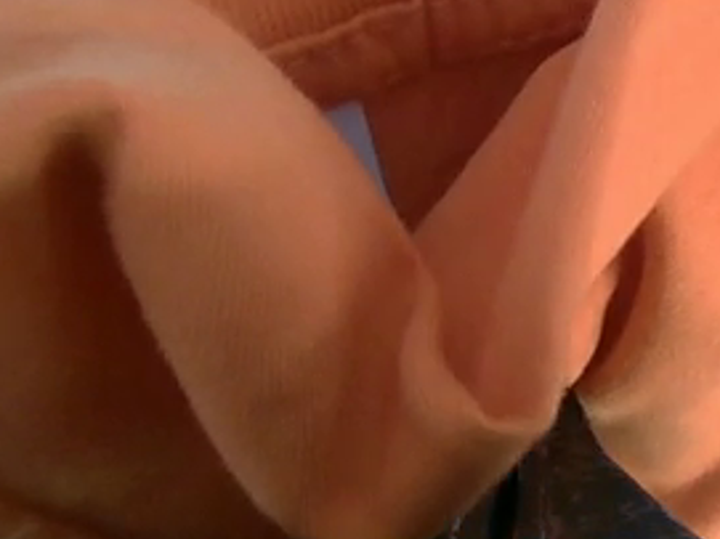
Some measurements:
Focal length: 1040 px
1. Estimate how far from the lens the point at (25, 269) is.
~0.109 m
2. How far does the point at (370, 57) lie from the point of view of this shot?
~0.123 m
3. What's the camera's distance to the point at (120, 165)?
~0.101 m
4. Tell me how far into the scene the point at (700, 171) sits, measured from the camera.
~0.129 m
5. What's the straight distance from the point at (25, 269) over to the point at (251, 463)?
~0.030 m
